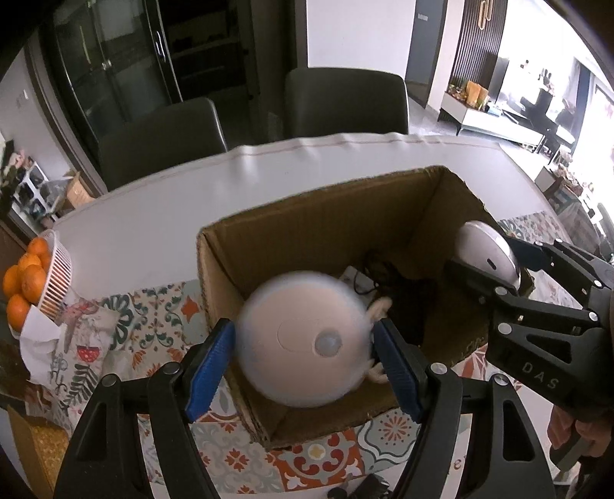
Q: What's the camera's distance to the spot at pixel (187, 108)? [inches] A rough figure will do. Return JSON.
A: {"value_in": 16}
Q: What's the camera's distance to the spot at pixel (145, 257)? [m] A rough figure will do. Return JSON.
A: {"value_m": 0.33}
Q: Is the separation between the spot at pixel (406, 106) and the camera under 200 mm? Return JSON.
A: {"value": false}
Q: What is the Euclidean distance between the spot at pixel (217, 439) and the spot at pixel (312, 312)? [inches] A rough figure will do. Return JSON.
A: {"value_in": 9}
